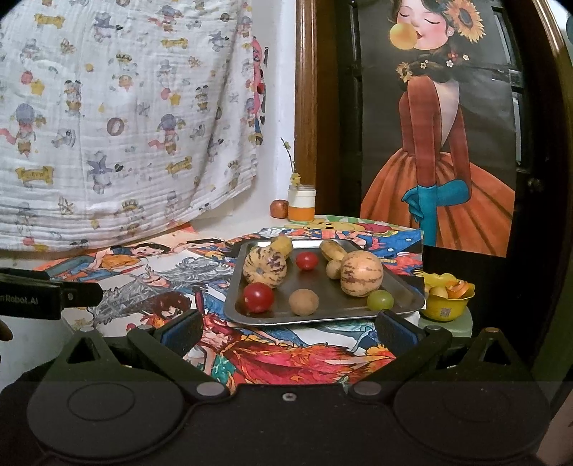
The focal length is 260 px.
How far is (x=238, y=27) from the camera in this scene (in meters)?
0.57

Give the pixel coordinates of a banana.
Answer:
(282,245)

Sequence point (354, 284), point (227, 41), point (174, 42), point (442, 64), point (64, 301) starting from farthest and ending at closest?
point (442, 64) > point (227, 41) > point (174, 42) > point (354, 284) > point (64, 301)

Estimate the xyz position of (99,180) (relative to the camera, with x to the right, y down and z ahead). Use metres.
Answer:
(-0.324, -0.114, 0.364)

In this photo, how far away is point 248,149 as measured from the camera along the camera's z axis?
0.70m

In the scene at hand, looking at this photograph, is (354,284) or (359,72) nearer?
(354,284)

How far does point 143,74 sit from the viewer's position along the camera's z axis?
14.90 inches

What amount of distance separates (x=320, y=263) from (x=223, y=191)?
351 mm

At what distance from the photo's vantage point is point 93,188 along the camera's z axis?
0.36 meters

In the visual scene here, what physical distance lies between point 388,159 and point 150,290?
2.888ft

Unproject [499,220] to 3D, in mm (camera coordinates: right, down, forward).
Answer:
(737, -91, 722)

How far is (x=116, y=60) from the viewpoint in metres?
0.32

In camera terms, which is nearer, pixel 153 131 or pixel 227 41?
pixel 153 131

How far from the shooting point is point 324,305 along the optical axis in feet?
0.90

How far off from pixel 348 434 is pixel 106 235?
0.49 m

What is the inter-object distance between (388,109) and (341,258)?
0.76 metres

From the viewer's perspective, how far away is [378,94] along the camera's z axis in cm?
84.3

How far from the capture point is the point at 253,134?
70.2 centimetres
